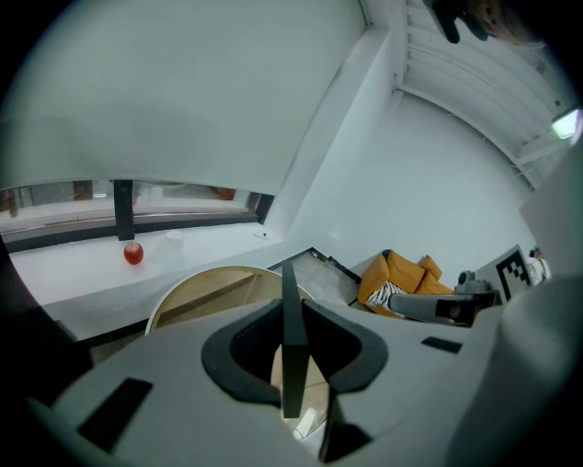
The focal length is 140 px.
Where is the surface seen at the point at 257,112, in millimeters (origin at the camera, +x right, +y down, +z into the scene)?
(-157, -568, 521)

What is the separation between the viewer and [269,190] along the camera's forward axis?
3.032 ft

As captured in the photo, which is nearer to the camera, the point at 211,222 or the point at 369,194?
the point at 211,222

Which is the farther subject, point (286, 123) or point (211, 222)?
point (211, 222)

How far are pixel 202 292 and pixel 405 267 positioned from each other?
188.7 cm

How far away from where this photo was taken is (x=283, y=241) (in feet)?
3.557

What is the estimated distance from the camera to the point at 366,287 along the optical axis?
3.937 ft

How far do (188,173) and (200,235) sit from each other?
34.9 centimetres

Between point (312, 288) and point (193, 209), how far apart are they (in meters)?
1.226

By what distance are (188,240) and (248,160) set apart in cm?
51.4

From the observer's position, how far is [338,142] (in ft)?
2.777

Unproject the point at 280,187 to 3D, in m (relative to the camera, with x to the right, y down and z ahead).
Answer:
(-0.080, -0.344, 1.016)

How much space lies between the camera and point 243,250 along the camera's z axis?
2.488ft

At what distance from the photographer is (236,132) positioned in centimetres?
51.6

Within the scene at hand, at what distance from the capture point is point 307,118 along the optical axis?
770 millimetres

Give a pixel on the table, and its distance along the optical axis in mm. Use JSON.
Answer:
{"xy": [205, 293], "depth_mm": 461}

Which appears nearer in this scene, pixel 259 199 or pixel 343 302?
pixel 259 199

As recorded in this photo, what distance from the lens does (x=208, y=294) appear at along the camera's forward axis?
476 millimetres
